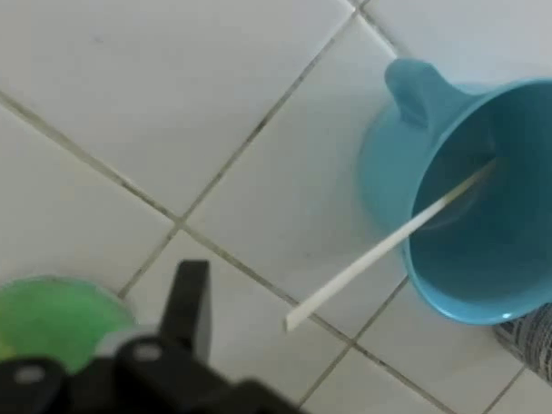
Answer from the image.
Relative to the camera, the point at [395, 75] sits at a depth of 9.0 inches.
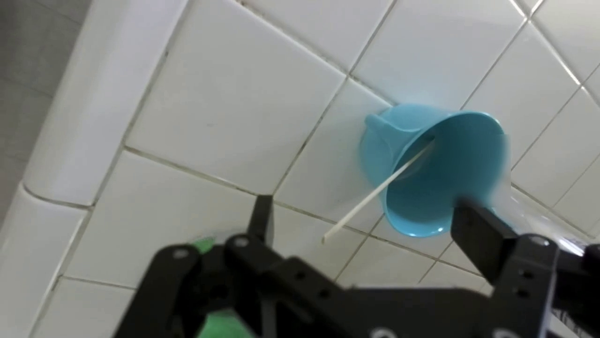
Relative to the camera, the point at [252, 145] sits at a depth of 9.8 inches.
